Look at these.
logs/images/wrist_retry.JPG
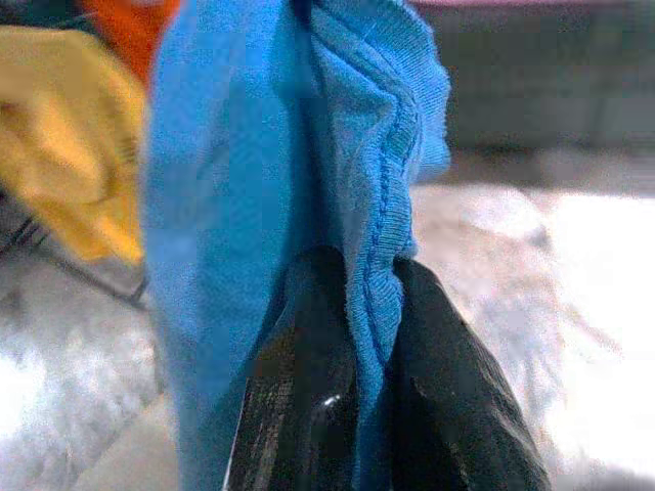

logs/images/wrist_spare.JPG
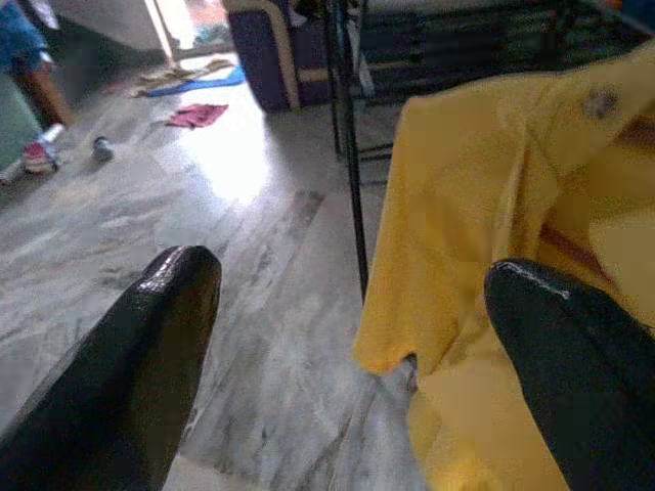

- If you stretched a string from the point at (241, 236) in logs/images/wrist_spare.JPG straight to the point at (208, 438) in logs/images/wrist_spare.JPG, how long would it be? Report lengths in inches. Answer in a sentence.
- The straight-line distance between the point at (241, 236) in logs/images/wrist_spare.JPG and the point at (208, 438) in logs/images/wrist_spare.JPG is 22.2in.
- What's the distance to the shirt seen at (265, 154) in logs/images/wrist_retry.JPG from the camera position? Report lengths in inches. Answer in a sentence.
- The shirt seen at (265, 154) in logs/images/wrist_retry.JPG lies at roughly 4.0in from the camera.
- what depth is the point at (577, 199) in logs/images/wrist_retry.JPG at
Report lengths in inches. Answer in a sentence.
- The distance from the camera to the point at (577, 199) in logs/images/wrist_retry.JPG comes out to 35.9in.
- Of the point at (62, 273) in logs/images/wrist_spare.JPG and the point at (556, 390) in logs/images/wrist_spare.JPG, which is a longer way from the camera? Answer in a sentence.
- Checking the point at (62, 273) in logs/images/wrist_spare.JPG against the point at (556, 390) in logs/images/wrist_spare.JPG, the farther from the camera turns out to be the point at (62, 273) in logs/images/wrist_spare.JPG.
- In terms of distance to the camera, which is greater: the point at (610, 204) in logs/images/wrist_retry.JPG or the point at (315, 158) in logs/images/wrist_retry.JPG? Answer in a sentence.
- Of the pair the point at (610, 204) in logs/images/wrist_retry.JPG and the point at (315, 158) in logs/images/wrist_retry.JPG, the one farther out is the point at (610, 204) in logs/images/wrist_retry.JPG.
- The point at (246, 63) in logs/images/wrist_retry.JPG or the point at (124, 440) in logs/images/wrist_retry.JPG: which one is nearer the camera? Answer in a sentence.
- In the depth comparison of the point at (246, 63) in logs/images/wrist_retry.JPG and the point at (124, 440) in logs/images/wrist_retry.JPG, the closer one is the point at (246, 63) in logs/images/wrist_retry.JPG.
